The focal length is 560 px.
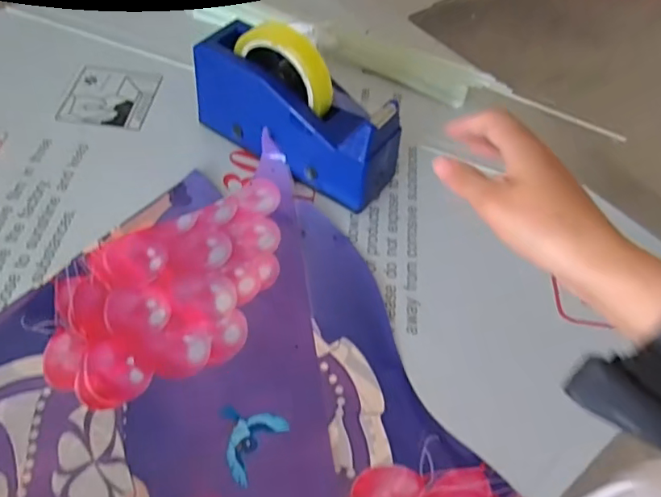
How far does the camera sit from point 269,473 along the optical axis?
15.28 inches

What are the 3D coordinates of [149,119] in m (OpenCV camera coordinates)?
(-0.194, -0.138, 0.598)

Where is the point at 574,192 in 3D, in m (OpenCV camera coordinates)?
(0.135, -0.031, 0.309)

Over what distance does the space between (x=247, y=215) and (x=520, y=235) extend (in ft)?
0.93

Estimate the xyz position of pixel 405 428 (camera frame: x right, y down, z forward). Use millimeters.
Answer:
(56, 134, 415)

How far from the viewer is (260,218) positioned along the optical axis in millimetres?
523

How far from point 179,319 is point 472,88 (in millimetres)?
419

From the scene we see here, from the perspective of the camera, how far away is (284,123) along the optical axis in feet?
1.70

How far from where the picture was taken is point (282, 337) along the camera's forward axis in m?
0.45

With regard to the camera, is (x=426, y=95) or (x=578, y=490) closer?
(x=578, y=490)

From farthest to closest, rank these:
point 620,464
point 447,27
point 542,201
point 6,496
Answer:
1. point 447,27
2. point 620,464
3. point 6,496
4. point 542,201

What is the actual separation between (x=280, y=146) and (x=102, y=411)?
0.28 meters

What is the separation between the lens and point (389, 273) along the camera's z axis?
499mm

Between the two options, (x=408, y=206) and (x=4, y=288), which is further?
(x=408, y=206)

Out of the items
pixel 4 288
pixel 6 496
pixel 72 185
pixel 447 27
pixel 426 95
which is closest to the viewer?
pixel 6 496

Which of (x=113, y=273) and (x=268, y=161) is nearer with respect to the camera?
(x=113, y=273)

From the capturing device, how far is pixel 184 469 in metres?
0.38

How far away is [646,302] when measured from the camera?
274 mm

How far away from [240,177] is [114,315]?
0.602ft

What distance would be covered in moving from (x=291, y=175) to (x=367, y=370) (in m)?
0.21

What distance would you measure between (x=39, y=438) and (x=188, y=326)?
0.422ft

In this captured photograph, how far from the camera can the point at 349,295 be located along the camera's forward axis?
48.0 centimetres

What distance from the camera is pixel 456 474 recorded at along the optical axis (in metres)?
0.40
